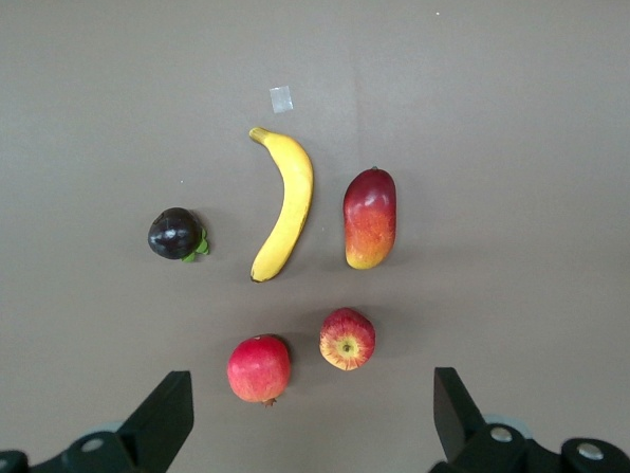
Input: does the gripper's pointing line pass within 45 mm of the apple at pixel column 346, row 334
Write 1 for yes and 0 for no.
Output: 0
Input: does the gripper's pointing line pass within 50 mm of the banana
Write 1 for yes and 0 for no.
Output: 0
Input: Along the gripper's pointing direction, how far is the fingertip plane from the banana?
Output: around 330 mm
